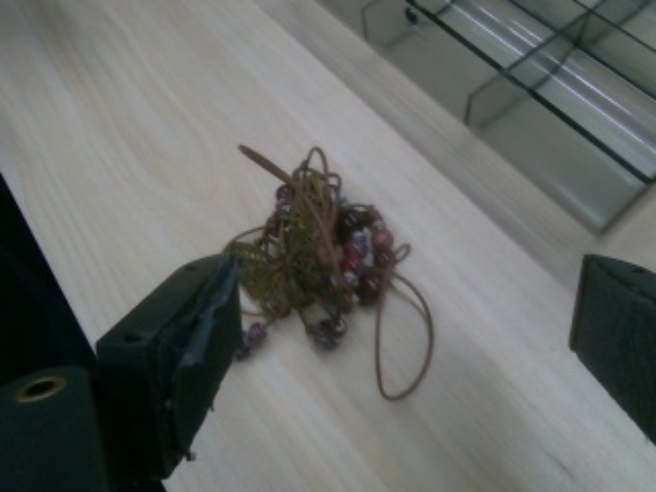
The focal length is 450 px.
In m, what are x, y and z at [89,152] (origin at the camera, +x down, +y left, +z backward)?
(-0.040, 0.102, -0.199)

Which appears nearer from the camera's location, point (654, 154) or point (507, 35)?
point (654, 154)

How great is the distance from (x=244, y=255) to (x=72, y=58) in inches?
5.85

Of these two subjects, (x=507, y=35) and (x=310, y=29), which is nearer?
(x=507, y=35)

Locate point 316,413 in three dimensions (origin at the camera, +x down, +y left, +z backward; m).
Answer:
(0.053, 0.003, -0.141)

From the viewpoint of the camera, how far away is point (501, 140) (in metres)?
0.168

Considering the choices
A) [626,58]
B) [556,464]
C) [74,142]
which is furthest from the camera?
[74,142]

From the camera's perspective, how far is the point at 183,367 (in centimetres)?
7.0

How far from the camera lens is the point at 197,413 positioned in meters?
0.076

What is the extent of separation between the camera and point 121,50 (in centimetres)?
22.3

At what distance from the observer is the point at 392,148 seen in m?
0.176

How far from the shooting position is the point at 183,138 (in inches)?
7.65

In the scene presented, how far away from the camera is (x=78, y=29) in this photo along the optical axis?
0.234 m

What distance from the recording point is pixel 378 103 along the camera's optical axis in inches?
7.31

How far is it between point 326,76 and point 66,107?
12.1cm

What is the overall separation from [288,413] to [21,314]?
183 mm

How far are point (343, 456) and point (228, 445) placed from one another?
0.119ft

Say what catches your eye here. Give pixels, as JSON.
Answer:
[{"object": "tangled bead cord", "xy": [320, 255]}]
